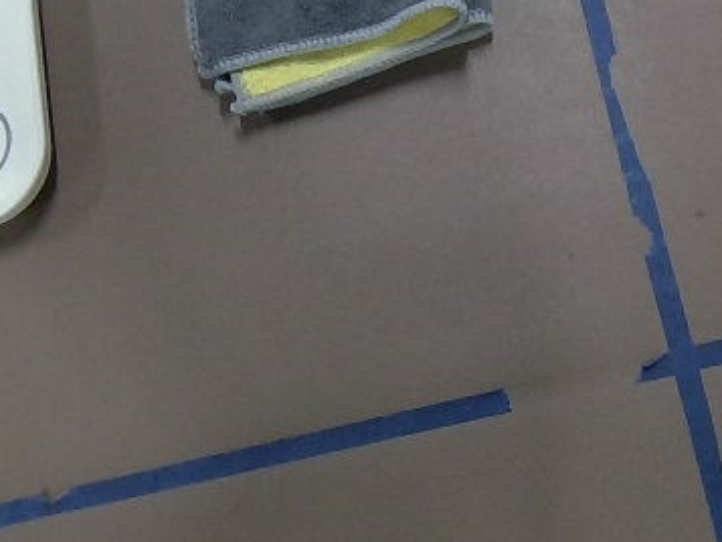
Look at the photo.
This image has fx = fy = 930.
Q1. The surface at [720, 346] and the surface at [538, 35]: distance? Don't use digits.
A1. One hundred fifty-one millimetres.

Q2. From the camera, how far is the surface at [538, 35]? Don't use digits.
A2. Three hundred ninety-seven millimetres.

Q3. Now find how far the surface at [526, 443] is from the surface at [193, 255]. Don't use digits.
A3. One hundred sixty-one millimetres.

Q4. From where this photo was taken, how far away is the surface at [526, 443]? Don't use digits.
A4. Three hundred sixty-six millimetres.

